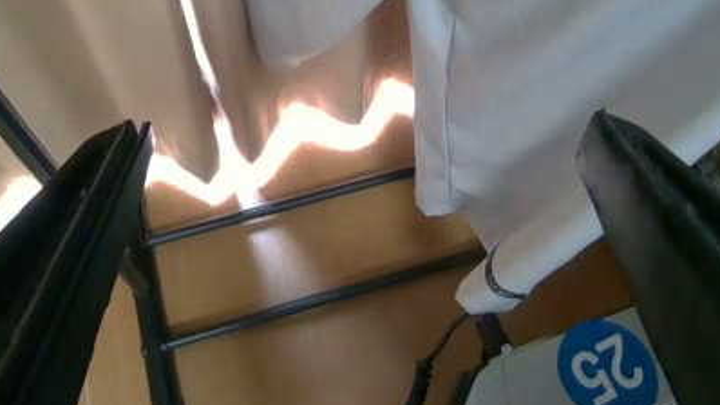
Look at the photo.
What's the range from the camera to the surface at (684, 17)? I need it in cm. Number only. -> 31.4
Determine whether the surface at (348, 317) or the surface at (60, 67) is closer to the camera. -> surface at (60, 67)
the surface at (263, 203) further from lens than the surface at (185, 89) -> Yes.
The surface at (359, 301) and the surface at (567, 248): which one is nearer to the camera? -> surface at (567, 248)
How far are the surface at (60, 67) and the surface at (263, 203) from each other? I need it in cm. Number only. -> 36.4
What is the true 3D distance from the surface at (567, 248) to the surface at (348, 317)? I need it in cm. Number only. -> 41.4
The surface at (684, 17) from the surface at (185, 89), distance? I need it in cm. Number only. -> 56.8
